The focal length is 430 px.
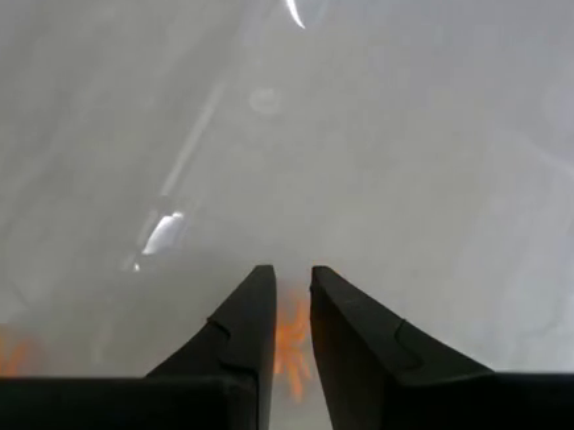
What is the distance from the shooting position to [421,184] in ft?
0.49

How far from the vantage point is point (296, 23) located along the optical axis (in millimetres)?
149

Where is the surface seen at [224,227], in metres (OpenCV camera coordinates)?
(-0.019, 0.004, 0.131)

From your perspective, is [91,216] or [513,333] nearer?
[91,216]

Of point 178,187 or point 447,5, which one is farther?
point 447,5

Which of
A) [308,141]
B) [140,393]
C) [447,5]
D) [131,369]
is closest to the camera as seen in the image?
[140,393]

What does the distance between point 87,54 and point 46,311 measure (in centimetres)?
7.9

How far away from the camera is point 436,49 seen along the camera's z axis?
160 millimetres

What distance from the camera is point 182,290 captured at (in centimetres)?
12.5

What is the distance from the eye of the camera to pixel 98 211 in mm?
123

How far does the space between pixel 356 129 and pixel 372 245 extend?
0.04 metres

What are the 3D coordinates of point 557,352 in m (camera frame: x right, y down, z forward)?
(0.092, 0.047, 0.151)

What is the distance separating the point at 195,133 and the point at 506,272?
11.4cm

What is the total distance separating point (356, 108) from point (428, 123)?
0.03 m

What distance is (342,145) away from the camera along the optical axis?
145 millimetres

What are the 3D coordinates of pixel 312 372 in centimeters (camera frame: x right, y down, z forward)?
(0.7, 4.8, 13.0)

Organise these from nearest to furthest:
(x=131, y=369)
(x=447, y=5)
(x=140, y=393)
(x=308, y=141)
(x=140, y=393) < (x=131, y=369) < (x=308, y=141) < (x=447, y=5)

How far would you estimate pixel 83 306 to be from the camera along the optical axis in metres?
0.12

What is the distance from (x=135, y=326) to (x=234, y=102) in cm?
7.6

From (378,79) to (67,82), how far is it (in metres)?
0.10

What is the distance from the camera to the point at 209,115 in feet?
0.45

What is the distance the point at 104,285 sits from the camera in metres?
0.12

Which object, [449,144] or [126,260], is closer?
[126,260]
